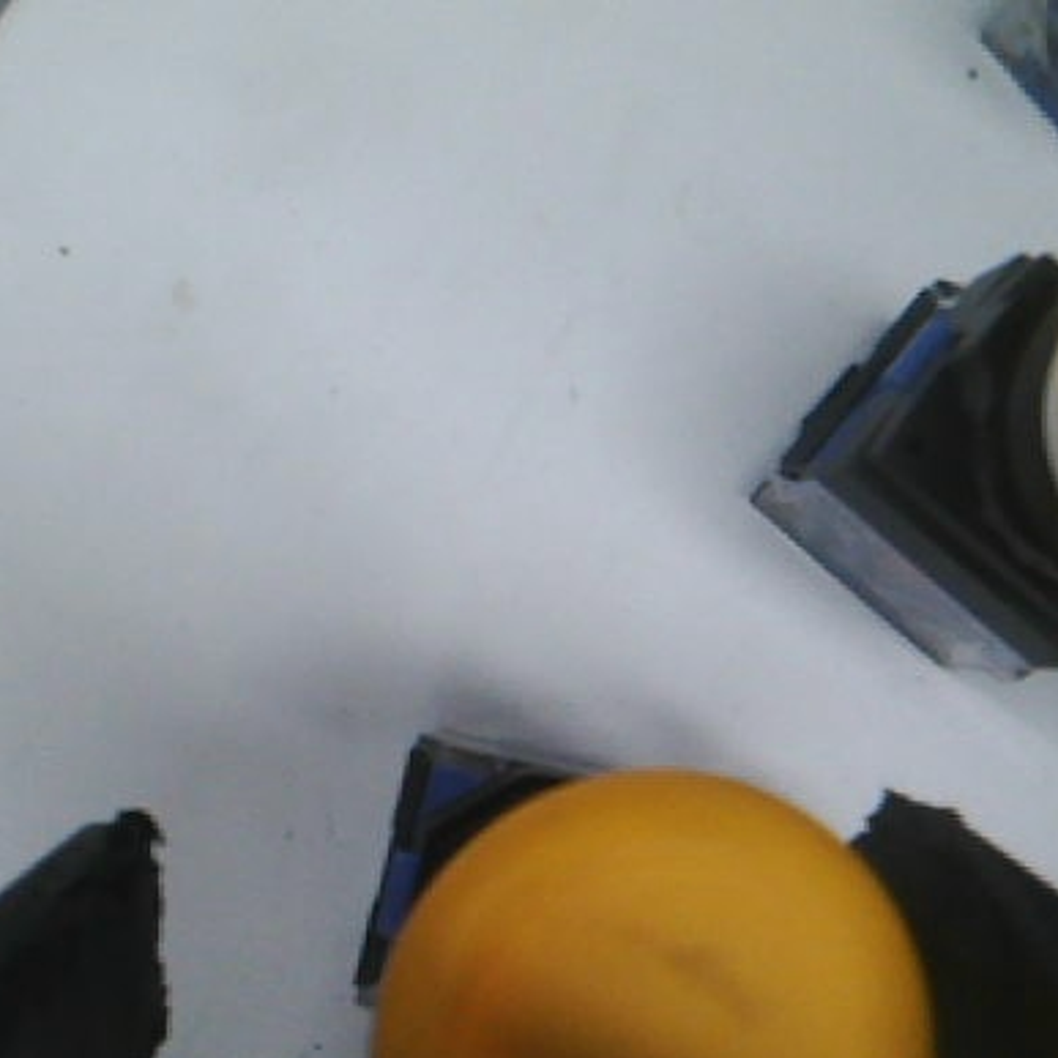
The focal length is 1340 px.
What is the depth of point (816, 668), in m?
0.17
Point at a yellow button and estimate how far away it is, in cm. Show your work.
Pixel: (654, 1026)
Edge pixels: (375, 1041), (930, 1041)
Span in pixels = 930 − 375 = 555 px
Real span ≈ 3.7 cm
Depth = focal length × real span ÷ span in pixels = 1340 × 3.7 ÷ 555 = 8.9 cm
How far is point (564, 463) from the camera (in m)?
0.16
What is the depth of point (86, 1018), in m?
0.10
